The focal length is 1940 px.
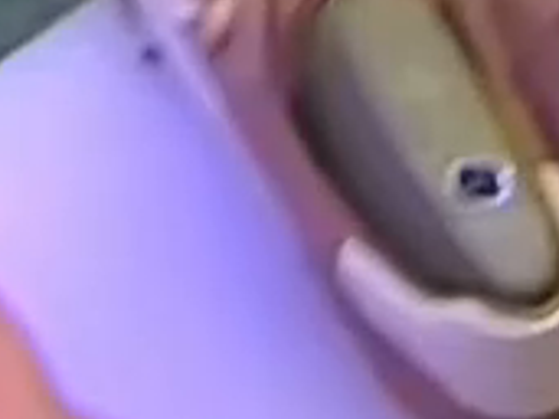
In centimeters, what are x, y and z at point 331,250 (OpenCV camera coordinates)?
(1.4, 1.1, 51.7)

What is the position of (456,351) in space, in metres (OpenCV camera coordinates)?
(0.045, 0.036, 0.495)

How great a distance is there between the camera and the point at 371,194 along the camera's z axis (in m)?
0.50

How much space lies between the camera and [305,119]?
51.0 centimetres

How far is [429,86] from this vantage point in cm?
49.3

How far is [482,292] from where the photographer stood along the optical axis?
0.47 meters

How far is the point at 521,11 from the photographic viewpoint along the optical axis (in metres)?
0.53

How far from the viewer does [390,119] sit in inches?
19.24

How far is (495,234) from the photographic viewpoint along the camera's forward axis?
1.556ft

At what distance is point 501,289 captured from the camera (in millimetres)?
470

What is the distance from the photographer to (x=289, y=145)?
0.52 meters
